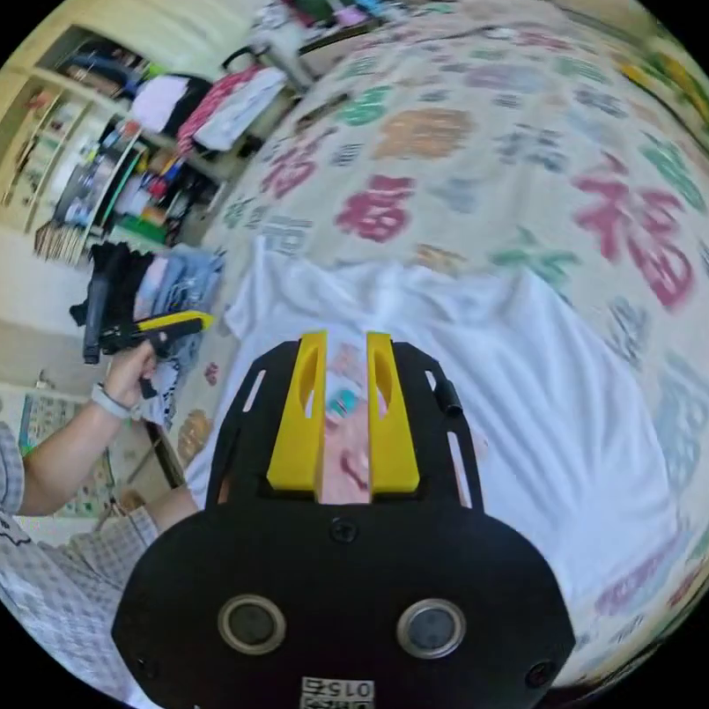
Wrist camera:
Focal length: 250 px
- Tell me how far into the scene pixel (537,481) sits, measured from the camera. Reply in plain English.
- Close to 17.2 cm.
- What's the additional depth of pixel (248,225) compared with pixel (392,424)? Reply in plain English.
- Something like 35.9 cm.
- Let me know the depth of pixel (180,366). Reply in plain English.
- Somewhere near 47.5 cm.
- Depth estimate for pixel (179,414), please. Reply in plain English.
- Looks like 45.2 cm.
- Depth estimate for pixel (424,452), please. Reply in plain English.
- That's 6.8 cm.
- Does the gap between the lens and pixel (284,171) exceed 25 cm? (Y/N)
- Y
